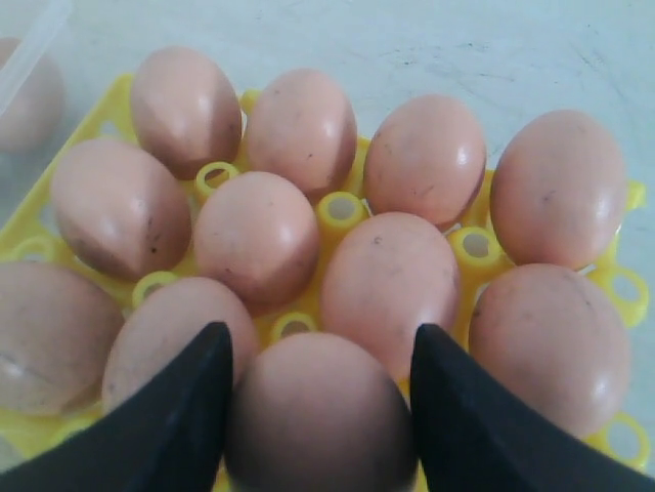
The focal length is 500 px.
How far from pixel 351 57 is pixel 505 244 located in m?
0.159

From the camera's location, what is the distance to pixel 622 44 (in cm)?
28.0

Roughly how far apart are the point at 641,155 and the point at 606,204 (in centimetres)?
11.7

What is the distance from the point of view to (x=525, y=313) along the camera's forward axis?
129mm

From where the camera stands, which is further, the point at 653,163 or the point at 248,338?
the point at 653,163

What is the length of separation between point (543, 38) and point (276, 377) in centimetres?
26.3

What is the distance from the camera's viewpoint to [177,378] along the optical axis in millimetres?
89

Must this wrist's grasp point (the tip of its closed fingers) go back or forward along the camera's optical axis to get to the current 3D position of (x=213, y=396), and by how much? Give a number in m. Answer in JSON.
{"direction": "back", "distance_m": 0.021}

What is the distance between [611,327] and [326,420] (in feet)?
0.258

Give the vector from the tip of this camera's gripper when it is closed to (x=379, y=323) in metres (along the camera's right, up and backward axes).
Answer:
(0.014, 0.007, -0.005)

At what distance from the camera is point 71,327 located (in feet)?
0.457

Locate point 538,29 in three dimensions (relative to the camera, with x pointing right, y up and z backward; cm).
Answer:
(12.0, 11.0, -28.8)

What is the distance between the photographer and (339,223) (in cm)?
16.3

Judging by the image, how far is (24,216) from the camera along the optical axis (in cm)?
18.4

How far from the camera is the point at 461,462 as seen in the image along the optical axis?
0.085m

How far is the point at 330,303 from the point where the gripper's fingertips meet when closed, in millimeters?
19

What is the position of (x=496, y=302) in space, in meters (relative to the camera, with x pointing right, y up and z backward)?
(0.046, -0.021, -0.137)

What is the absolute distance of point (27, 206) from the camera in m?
0.186

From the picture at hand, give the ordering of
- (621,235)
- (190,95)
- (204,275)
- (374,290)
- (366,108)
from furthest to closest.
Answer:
(366,108) > (621,235) > (190,95) > (204,275) > (374,290)

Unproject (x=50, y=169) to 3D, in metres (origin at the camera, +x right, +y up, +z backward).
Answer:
(-0.104, 0.021, -0.193)

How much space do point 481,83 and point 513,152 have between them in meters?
0.117

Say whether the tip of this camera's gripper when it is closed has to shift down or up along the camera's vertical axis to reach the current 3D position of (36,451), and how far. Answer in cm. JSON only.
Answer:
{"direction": "down", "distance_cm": 3.3}

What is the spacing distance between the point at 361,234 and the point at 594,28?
23.2 centimetres

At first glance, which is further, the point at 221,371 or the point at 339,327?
the point at 339,327

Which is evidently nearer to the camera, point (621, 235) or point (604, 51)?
point (621, 235)

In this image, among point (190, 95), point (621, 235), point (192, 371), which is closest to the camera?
point (192, 371)

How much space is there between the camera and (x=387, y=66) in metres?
0.277
